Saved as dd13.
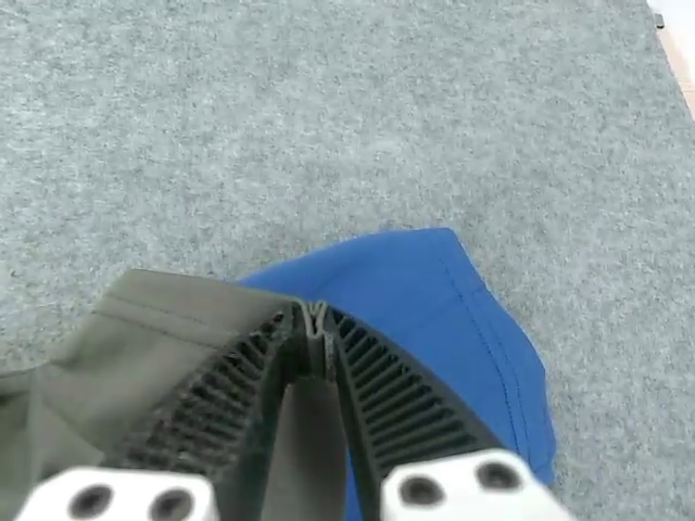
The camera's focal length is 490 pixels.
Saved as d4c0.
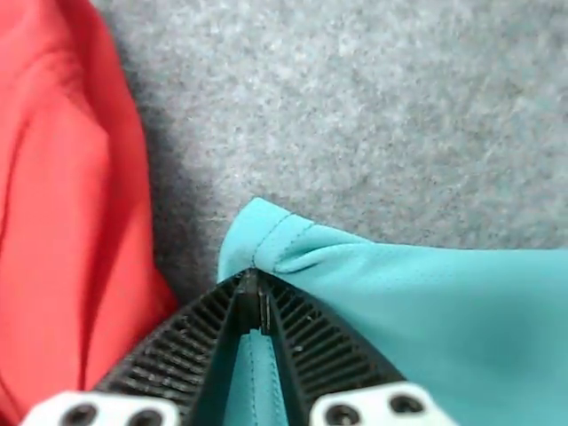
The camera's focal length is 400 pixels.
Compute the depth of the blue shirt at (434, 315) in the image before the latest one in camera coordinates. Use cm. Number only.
24.3
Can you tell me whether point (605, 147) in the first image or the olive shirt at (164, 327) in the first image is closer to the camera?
olive shirt at (164, 327) in the first image
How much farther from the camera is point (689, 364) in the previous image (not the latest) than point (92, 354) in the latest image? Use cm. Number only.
20.5
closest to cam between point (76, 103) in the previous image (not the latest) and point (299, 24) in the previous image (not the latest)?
point (76, 103) in the previous image (not the latest)
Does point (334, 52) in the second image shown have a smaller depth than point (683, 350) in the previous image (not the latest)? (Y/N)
Y
